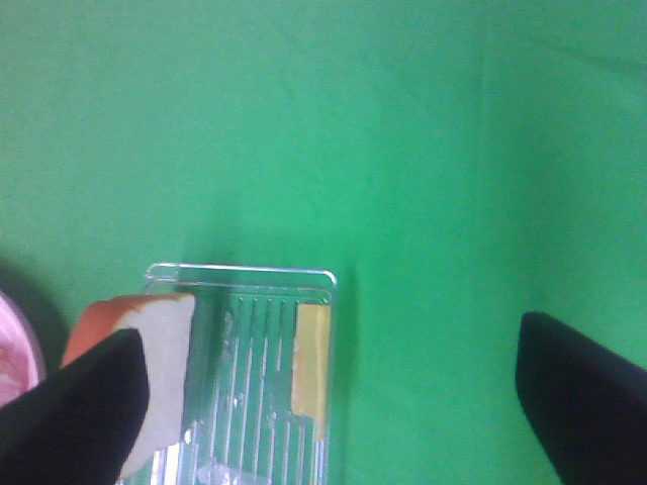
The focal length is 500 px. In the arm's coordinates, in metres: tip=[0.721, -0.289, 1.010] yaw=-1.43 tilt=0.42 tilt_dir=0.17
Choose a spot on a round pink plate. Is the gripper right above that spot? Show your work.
Round pink plate: pixel (21, 356)
Where the gripper would land: (318, 283)
Gap right in the image ≈ -0.216 m
Gap up in the image ≈ -0.053 m
Image right, in the arm's axes = (cos(yaw), sin(yaw)) = (cos(-1.43), sin(-1.43)) = (0.140, -0.990)
Image up, in the arm's axes = (-sin(yaw), cos(yaw)) = (0.990, 0.140)
Move = gap right × image right + gap up × image up = -0.216 × (0.140, -0.990) + (-0.053) × (0.990, 0.140) = (-0.083, 0.206) m
New position = tip + move = (0.721, -0.289) + (-0.083, 0.206) = (0.638, -0.083) m
Length of the move = √((-0.083)² + 0.206²) = 0.222 m
Lined up (within 0.02 m)? 0.222 ≥ 0.02, so no
